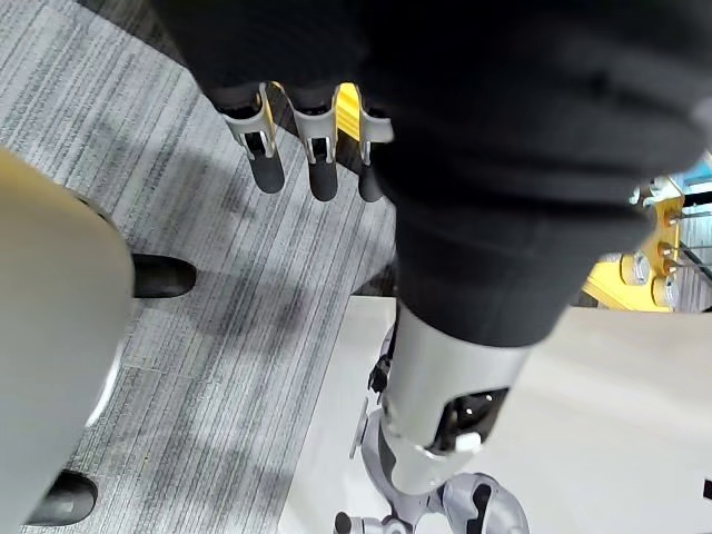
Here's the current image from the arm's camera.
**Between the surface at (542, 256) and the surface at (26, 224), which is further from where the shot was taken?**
the surface at (26, 224)

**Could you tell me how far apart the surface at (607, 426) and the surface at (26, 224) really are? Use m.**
0.366 meters

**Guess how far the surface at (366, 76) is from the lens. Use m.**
0.060 meters

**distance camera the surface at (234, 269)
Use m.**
0.582 meters

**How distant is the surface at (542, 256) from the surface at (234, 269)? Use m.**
0.583 meters

